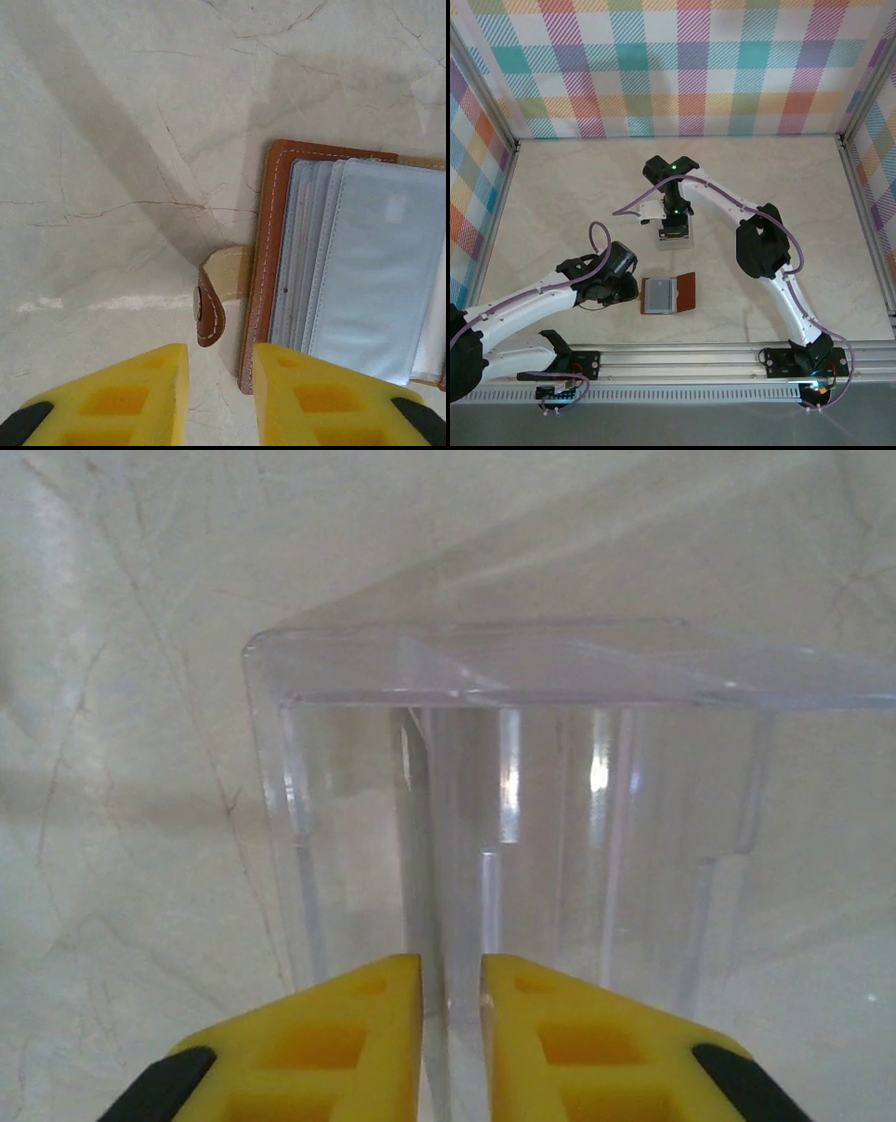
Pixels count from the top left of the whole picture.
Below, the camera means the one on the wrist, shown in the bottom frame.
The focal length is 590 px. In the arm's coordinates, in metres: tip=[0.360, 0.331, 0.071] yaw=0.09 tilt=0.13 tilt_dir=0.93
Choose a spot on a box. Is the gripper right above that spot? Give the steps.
Box: at (570, 673)
Going straight down, the gripper lands at: (429, 829)
Offset right in the image ≈ 0.032 m
Offset up in the image ≈ 0.037 m
Image right, in the arm's axes = (cos(yaw), sin(yaw)) = (cos(0.09), sin(0.09)) = (0.996, 0.090)
Image up, in the arm's axes = (-sin(yaw), cos(yaw)) = (-0.090, 0.996)
Move = offset right · image right + offset up · image up = 0.032 · (0.996, 0.090) + 0.037 · (-0.090, 0.996) = (0.029, 0.040) m
Goal = tip + move = (0.360, 0.331) + (0.029, 0.040) = (0.389, 0.371) m
Distance to move = √(0.029² + 0.040²) = 0.049 m
Lined up (within 0.02 m)? 0.049 ≥ 0.02, so no
